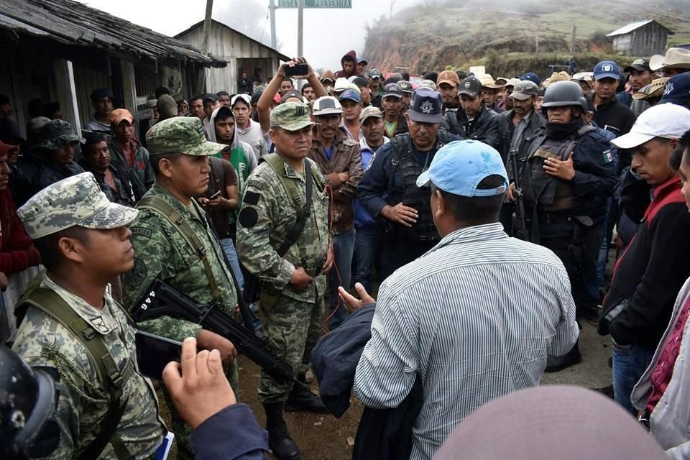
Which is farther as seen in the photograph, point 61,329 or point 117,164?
point 117,164

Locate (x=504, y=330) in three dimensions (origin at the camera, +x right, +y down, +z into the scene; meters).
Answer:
(0.58, 0.36, 1.72)

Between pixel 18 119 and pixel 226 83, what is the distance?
12883 mm

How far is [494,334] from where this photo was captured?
1709mm

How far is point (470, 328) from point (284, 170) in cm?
199

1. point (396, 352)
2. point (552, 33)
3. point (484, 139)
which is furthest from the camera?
point (552, 33)

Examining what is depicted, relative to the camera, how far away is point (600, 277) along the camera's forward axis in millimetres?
5555

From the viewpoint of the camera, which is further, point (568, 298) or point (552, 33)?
point (552, 33)

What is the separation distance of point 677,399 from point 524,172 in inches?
112

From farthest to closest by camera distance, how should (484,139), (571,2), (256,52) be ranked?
(571,2), (256,52), (484,139)

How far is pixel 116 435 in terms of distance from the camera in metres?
1.96

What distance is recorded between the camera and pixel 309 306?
3.46 meters

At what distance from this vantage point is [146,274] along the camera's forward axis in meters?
2.44

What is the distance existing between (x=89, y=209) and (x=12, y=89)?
4.30m

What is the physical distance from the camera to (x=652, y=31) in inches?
1347

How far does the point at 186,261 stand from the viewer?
2578 millimetres

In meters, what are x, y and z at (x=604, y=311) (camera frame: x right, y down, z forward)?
(1.52, 0.48, 2.79)

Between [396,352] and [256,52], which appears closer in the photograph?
[396,352]

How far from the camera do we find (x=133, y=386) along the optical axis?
201 cm

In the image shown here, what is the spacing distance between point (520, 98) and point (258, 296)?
179 inches

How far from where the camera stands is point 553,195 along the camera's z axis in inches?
161

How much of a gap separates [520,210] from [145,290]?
3.24 m

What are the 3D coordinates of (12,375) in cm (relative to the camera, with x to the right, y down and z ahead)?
(-65, 28, 93)
